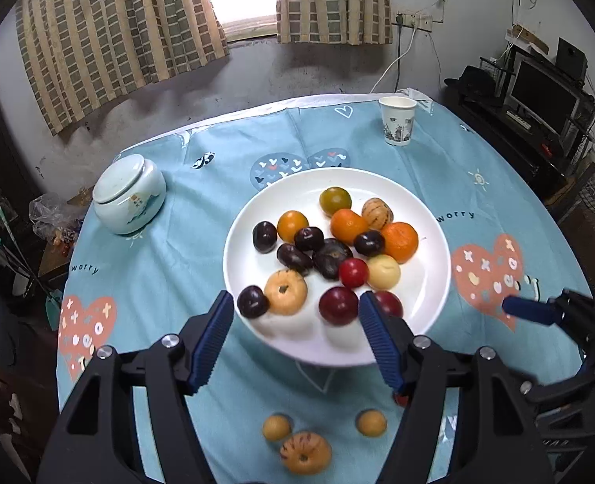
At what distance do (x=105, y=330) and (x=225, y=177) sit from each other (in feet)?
0.981

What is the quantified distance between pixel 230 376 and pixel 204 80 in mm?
991

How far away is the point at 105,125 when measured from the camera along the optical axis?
2.349 feet

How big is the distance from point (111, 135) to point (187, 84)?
42.9cm

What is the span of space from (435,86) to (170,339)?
1.437 metres

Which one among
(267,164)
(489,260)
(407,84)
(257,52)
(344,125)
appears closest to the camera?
(489,260)

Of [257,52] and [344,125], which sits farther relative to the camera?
[257,52]

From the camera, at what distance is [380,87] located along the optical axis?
920 mm

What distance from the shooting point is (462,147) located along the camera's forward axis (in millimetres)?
374

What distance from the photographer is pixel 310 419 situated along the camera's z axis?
180 mm

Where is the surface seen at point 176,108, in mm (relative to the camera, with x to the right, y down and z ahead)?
(-509, -553, 803)

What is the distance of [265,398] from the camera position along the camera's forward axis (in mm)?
194

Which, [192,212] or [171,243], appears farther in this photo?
[192,212]

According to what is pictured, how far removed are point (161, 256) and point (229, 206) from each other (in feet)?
0.396

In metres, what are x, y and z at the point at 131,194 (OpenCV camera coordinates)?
(-0.239, -0.065, 0.280)

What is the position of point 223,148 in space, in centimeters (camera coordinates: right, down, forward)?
(-13.9, -17.6, 41.5)

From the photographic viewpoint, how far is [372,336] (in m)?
0.097

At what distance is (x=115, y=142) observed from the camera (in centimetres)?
79.6

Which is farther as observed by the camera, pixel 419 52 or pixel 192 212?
pixel 419 52

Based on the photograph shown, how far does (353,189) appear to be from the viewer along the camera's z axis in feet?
1.040

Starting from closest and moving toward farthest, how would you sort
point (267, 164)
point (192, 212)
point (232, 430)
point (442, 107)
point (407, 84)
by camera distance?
point (232, 430), point (192, 212), point (267, 164), point (442, 107), point (407, 84)

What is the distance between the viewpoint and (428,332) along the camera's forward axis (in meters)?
0.215

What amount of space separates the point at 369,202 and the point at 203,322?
23.2 centimetres
